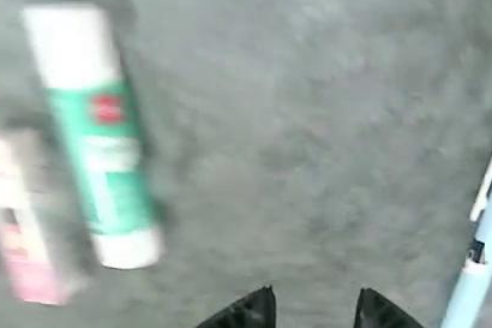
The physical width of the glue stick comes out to 25 mm.
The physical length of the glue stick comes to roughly 86 mm.
